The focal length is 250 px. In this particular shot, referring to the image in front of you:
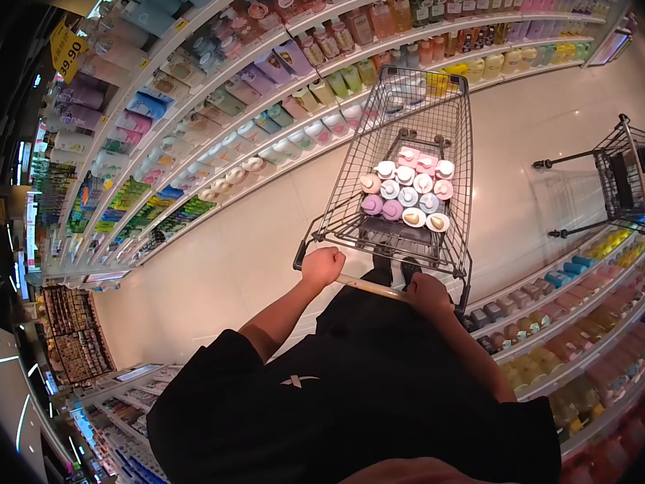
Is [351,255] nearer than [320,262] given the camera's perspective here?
No

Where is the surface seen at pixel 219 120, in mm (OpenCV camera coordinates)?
(-517, -598, 1045)

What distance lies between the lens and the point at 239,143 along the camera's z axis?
51.87 inches

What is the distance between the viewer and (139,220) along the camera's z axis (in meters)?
1.780

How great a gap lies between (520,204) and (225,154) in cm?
204.1

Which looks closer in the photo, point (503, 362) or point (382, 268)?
point (503, 362)

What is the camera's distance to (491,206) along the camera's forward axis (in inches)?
58.45

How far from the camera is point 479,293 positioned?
4.828 ft

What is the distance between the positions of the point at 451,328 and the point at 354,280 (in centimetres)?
29.7

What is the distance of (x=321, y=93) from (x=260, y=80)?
34.9 cm

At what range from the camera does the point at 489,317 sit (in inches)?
45.74

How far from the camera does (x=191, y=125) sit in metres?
0.987

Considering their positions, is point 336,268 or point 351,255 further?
point 351,255

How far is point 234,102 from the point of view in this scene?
965mm

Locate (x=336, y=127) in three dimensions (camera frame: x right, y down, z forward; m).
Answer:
(0.086, -0.742, 1.489)

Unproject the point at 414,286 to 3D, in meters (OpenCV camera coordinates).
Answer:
(0.240, 0.119, 0.610)

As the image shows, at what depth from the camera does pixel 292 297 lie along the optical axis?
610mm

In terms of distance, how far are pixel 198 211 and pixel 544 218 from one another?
2906mm

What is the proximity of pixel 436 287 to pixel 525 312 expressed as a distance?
955 mm

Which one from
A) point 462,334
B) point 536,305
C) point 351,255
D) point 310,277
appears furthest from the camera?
point 351,255

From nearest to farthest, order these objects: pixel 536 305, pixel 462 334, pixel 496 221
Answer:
pixel 462 334, pixel 536 305, pixel 496 221

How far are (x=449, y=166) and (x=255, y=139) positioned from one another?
1086mm

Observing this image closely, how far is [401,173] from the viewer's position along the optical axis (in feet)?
3.010
